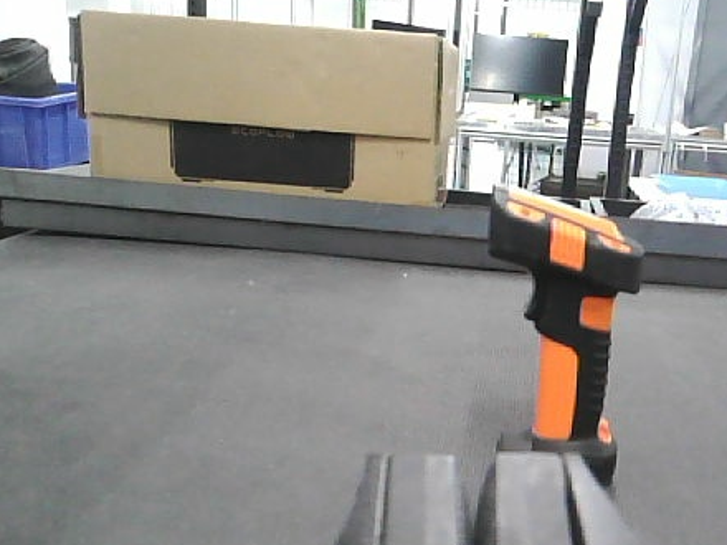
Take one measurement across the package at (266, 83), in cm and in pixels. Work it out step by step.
True size: about 21.8 cm
Endpoints: (259, 190), (270, 25)
Size in pixels = sqrt((270 - 259)^2 + (190 - 25)^2) = 165 px
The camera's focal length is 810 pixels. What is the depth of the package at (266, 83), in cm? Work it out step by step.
Depth = focal length * true size / size in pixels = 810 * 21.8 / 165 = 107.0 cm
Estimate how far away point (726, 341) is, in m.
0.850
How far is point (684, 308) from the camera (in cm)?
96.2
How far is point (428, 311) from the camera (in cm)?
88.7
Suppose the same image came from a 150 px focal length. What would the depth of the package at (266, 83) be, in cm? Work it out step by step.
Depth = focal length * true size / size in pixels = 150 * 21.8 / 165 = 19.8 cm
